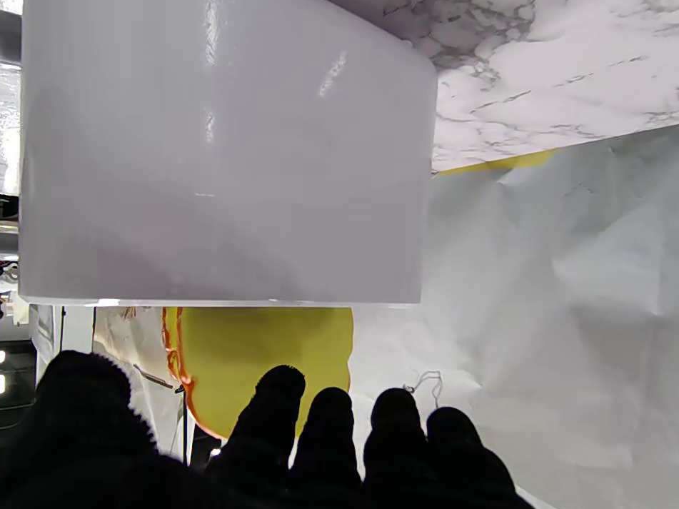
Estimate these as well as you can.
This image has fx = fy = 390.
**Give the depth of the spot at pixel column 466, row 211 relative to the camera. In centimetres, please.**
78.0

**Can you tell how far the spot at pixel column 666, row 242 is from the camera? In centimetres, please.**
60.9

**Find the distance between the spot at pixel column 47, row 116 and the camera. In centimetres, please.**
13.9

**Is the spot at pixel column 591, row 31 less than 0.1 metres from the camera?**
nope

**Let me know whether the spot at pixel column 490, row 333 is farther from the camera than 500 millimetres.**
yep

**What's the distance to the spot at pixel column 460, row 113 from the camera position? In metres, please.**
0.353

